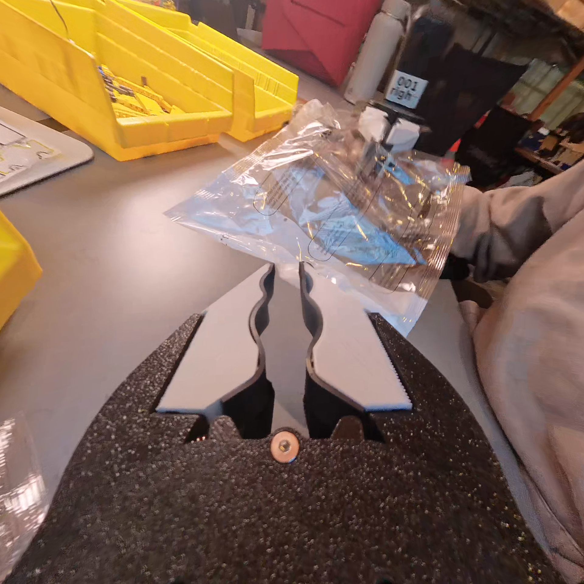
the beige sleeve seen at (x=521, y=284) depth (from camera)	29.8 cm
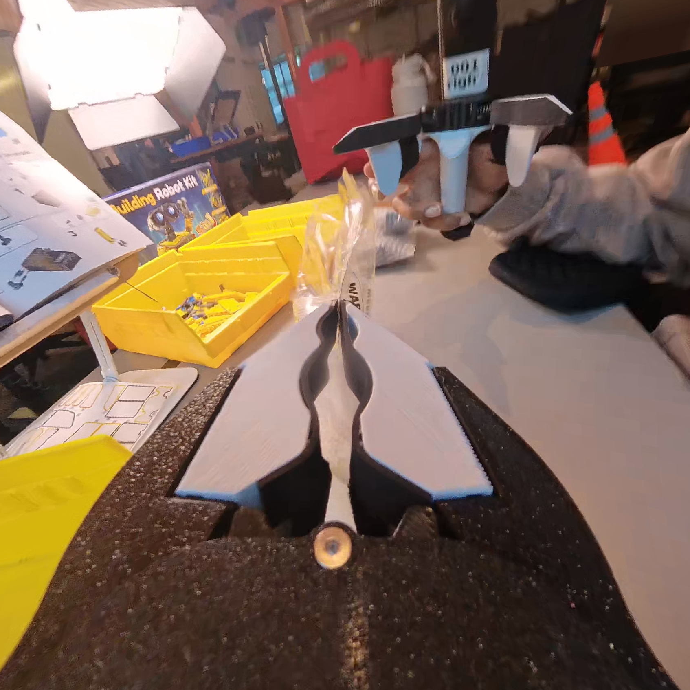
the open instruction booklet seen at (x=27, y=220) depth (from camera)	31.4 cm
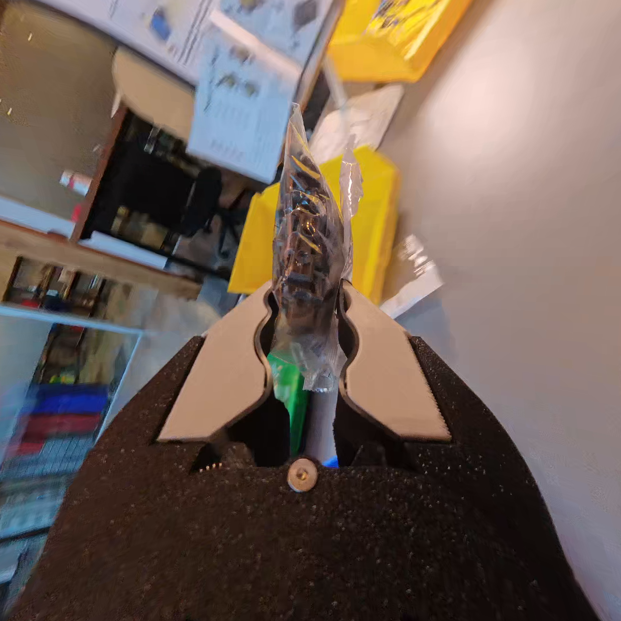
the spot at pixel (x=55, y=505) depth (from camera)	402.9 cm
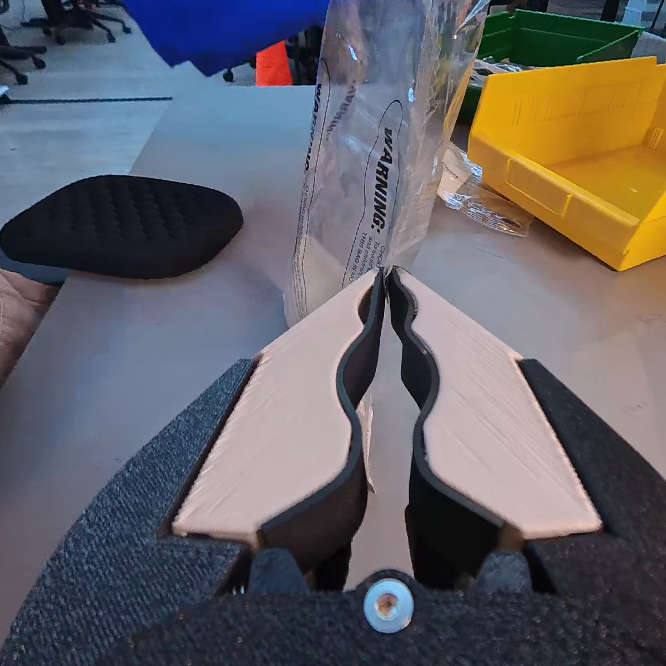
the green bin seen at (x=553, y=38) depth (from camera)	67.2 cm
